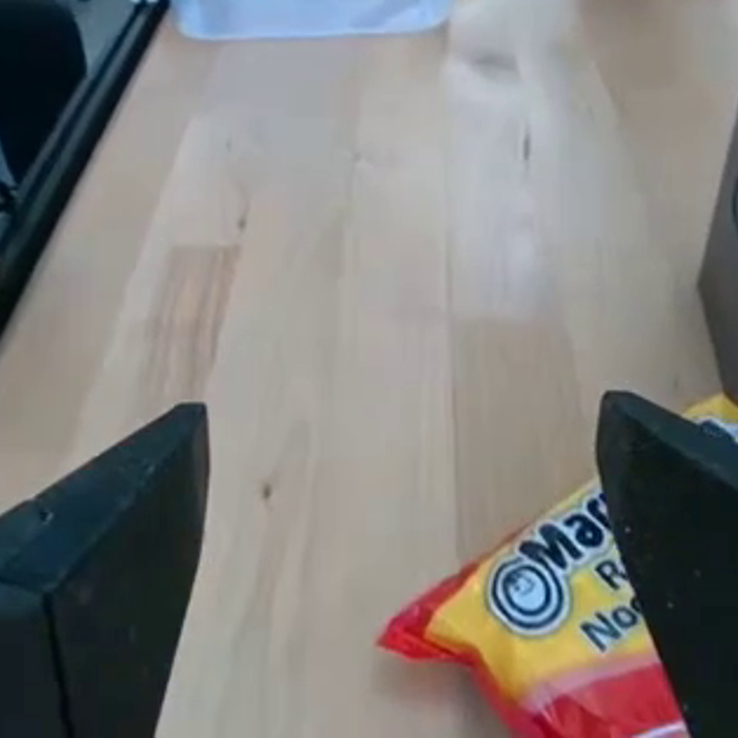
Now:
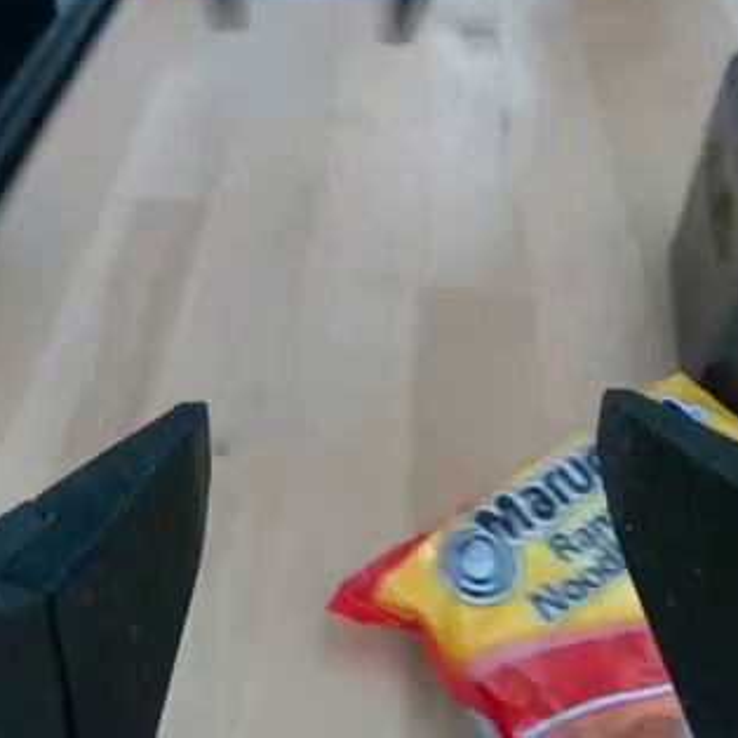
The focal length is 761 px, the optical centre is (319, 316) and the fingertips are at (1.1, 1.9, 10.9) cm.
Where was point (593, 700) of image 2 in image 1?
[654, 729]
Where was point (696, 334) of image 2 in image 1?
[737, 357]
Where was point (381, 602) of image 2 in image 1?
[432, 636]
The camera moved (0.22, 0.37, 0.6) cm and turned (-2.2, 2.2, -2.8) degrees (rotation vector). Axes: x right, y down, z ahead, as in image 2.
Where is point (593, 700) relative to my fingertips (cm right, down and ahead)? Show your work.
Same point in image 1: (654, 729)
Lens distortion: small
Corrected for the turn = (654, 729) rotated by (2.2, -2.2, 2.8) degrees = (594, 701)
Disparity in x = 594 − 593 = 1 px, too small to triangulate
Depth by eye ≈ 17.7 cm
Right of the camera = (x − centre x) × depth / focal length = (593 − 319) × 17.7 / 761 = 6.4 cm
Down from the camera = (y − centre y) × depth / focal length = (700 − 316) × 17.7 / 761 = 8.9 cm
Offset = (right, down, depth) − fingertips = (6.4, 8.9, 17.7) − (1.1, 1.9, 10.9) = (5.3, 7.0, 6.8) cm
Between the fingers? no
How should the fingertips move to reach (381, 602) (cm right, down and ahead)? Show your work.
Same point in image 1: (432, 636)
Lens distortion: small
Corrected for the turn = (432, 636) rotated by (2.2, -2.2, 2.8) degrees = (386, 605)
Disparity in x = 386 − 381 = 5 px, too small to triangulate
Depth by eye ≈ 20.3 cm
Right of the camera = (x − centre x) × depth / focal length = (381 − 319) × 20.3 / 761 = 1.7 cm
Down from the camera = (y − centre y) × depth / focal length = (602 − 316) × 20.3 / 761 = 7.6 cm
Offset = (right, down, depth) − fingertips = (1.7, 7.6, 20.3) − (1.1, 1.9, 10.9) = (0.6, 5.7, 9.4) cm
Between the fingers? no
